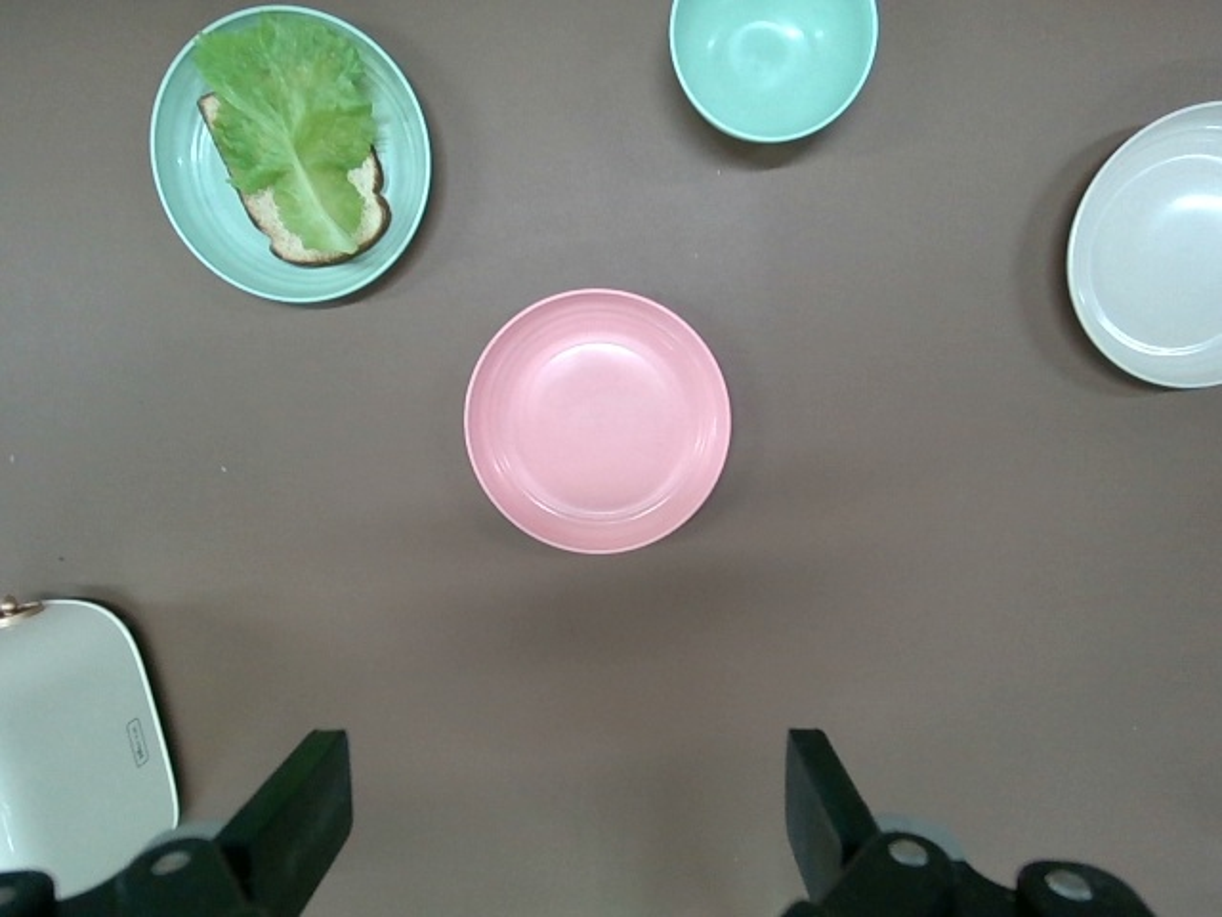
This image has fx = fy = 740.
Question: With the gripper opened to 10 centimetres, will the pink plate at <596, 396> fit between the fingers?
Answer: No.

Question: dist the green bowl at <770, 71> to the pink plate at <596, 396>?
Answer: 26.1 centimetres.

